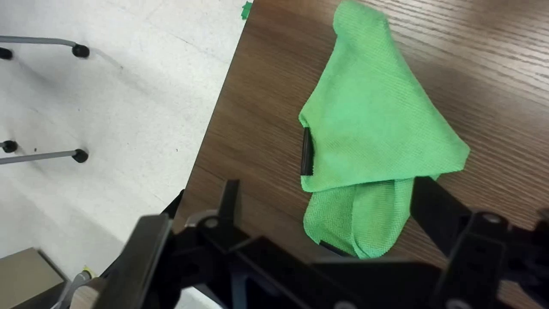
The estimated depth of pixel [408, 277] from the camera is 0.092 meters.
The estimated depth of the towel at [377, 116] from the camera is 0.276 meters.
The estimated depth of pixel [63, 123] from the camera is 1.420 meters.
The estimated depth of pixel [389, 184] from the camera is 0.286 meters.
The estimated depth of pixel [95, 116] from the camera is 1.347 meters.
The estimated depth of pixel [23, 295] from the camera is 1.360 meters.
